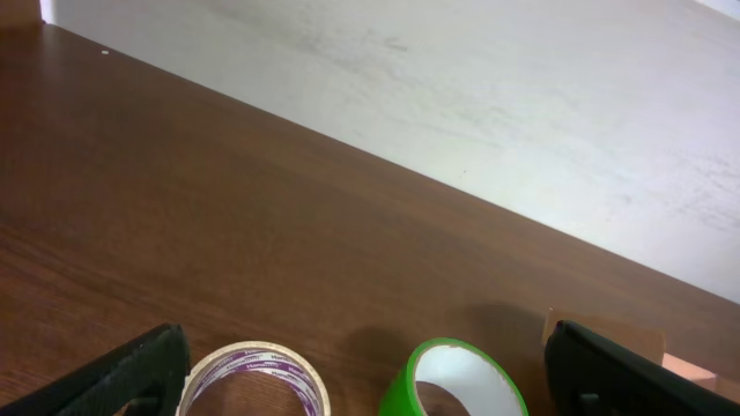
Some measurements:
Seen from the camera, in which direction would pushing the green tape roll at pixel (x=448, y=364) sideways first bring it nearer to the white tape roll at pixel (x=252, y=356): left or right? left
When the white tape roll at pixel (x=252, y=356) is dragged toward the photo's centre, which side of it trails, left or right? left
